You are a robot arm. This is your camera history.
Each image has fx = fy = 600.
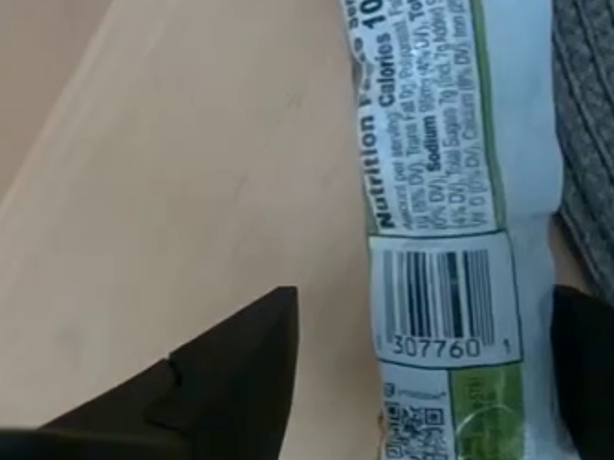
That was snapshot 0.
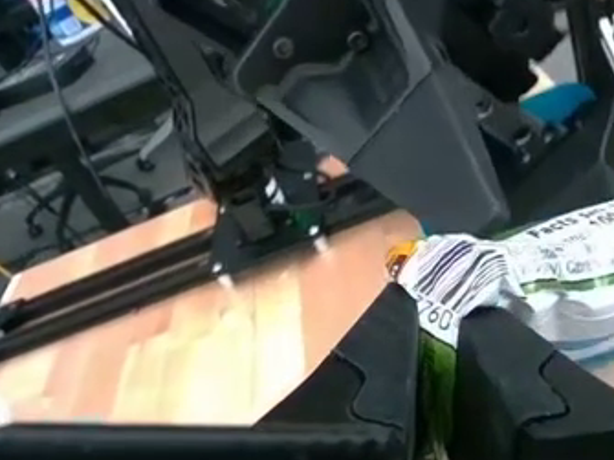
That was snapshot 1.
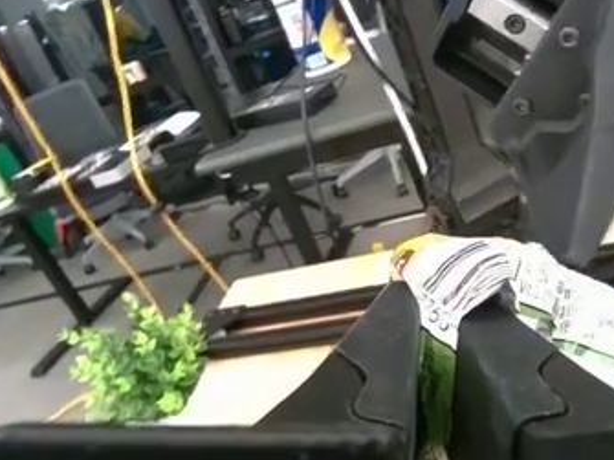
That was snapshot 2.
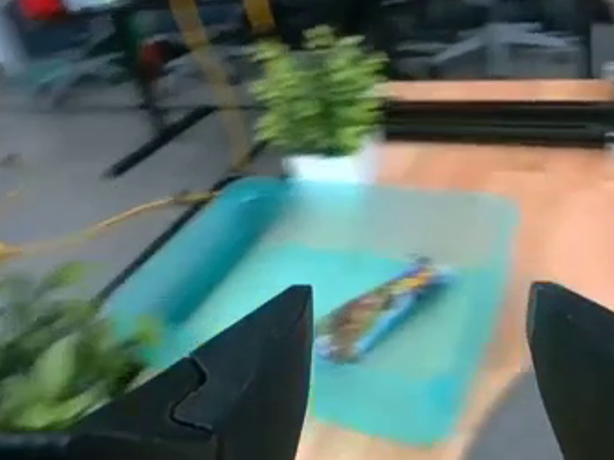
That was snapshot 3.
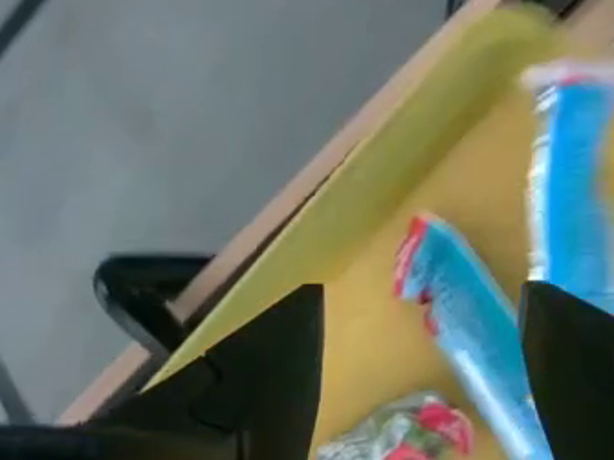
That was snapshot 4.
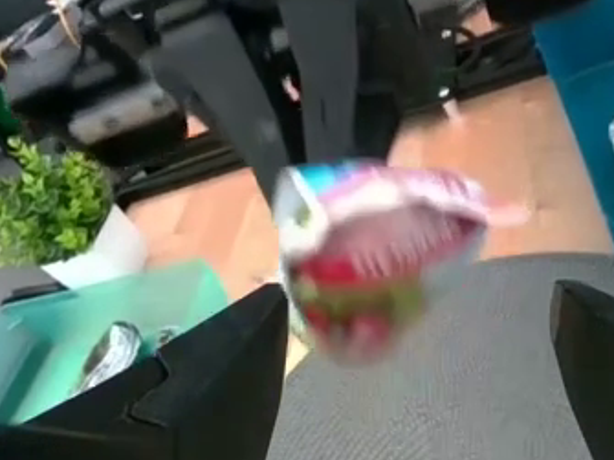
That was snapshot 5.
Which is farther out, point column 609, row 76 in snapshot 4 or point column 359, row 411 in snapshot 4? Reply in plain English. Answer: Comparing how far point column 609, row 76 in snapshot 4 and point column 359, row 411 in snapshot 4 are from the camera, the farther is point column 359, row 411 in snapshot 4.
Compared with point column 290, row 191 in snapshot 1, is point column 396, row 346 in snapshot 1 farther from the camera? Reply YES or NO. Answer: NO
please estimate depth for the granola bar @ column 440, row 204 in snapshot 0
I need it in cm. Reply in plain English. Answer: The estimated depth of the granola bar @ column 440, row 204 in snapshot 0 from the camera is 9.3 cm.
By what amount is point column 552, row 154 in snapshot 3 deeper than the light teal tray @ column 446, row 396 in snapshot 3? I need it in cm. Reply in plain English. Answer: The front-to-back separation from the light teal tray @ column 446, row 396 in snapshot 3 back to point column 552, row 154 in snapshot 3 is 25.2 cm.
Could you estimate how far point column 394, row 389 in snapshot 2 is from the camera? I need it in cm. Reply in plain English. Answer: The estimated depth of point column 394, row 389 in snapshot 2 from the camera is 6.7 cm.
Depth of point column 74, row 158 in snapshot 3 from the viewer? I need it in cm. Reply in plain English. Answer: In camera coordinates, point column 74, row 158 in snapshot 3 has a depth of 329.4 cm.
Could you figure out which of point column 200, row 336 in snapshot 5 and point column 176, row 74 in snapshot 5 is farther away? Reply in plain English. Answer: Between point column 200, row 336 in snapshot 5 and point column 176, row 74 in snapshot 5, the greater distance from the camera belongs to point column 176, row 74 in snapshot 5.
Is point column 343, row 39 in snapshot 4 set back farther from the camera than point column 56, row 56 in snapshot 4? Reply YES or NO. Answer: NO
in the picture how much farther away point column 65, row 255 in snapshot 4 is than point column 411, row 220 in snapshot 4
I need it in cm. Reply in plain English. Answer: Along the optical axis, point column 65, row 255 in snapshot 4 is offset behind point column 411, row 220 in snapshot 4 by 118.0 cm.
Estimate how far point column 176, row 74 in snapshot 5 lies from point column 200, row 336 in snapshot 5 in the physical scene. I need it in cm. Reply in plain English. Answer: Taking depth into account, point column 200, row 336 in snapshot 5 and point column 176, row 74 in snapshot 5 are 10.7 cm apart.
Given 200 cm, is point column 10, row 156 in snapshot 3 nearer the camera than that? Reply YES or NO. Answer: NO
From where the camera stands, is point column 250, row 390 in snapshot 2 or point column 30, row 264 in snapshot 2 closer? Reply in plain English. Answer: Of point column 250, row 390 in snapshot 2 and point column 30, row 264 in snapshot 2, nearest the camera position is point column 250, row 390 in snapshot 2.
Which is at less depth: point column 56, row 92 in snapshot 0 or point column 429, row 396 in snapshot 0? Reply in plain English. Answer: Between point column 429, row 396 in snapshot 0 and point column 56, row 92 in snapshot 0, the nearer to the camera turns out to be point column 429, row 396 in snapshot 0.
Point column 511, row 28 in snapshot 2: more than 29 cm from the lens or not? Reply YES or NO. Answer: NO
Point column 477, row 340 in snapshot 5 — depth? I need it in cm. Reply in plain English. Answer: The depth of point column 477, row 340 in snapshot 5 is 37.0 cm.
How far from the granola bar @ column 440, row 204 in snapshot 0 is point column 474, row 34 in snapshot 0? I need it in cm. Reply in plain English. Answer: The segment joining point column 474, row 34 in snapshot 0 and the granola bar @ column 440, row 204 in snapshot 0 has a length of 2.7 cm.
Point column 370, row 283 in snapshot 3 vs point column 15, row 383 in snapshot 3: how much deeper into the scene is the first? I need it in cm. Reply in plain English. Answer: Along the viewing axis, point column 370, row 283 in snapshot 3 lies beyond point column 15, row 383 in snapshot 3 by 18.8 cm.
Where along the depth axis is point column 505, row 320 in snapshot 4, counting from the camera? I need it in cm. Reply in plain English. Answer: The camera is separated from point column 505, row 320 in snapshot 4 by 23.1 cm.
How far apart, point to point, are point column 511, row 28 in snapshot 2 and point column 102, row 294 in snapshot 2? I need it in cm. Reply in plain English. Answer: A straight line from point column 511, row 28 in snapshot 2 to point column 102, row 294 in snapshot 2 would be 344.5 cm long.
